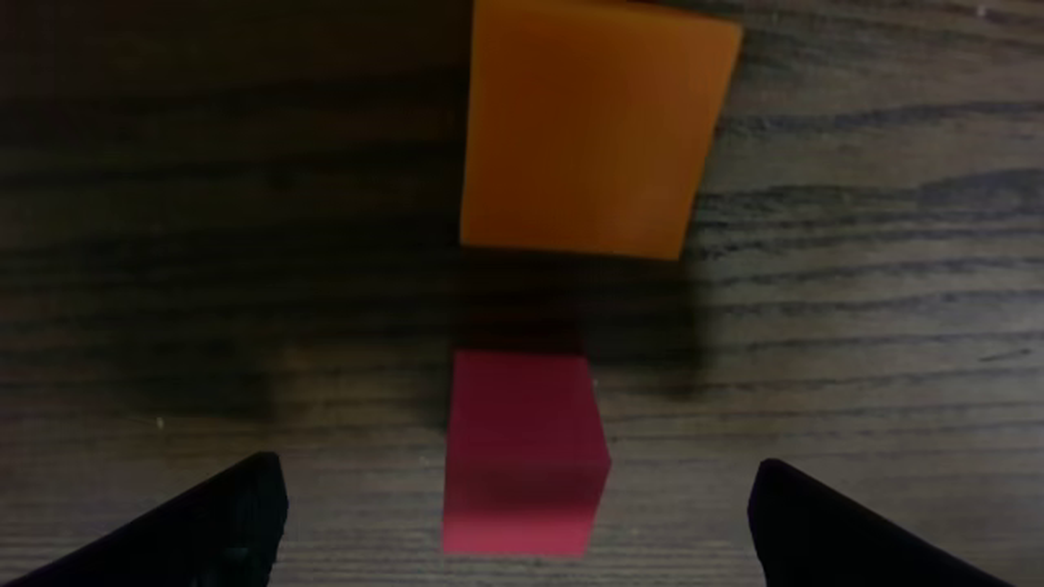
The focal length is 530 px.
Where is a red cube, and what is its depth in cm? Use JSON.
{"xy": [527, 450], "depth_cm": 8.5}
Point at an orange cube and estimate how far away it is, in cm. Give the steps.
Pixel: (599, 72)
Opposite edges: (470, 118), (711, 134)
Size in the image = sqrt((711 - 470)^2 + (134 - 118)^2) = 242 px
Real size: about 2.5 cm
Depth = focal length * real size / size in the image = 530 * 2.5 / 242 = 5.5 cm
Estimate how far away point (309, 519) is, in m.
0.127
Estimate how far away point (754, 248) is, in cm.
9.3
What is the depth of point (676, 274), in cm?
9.5
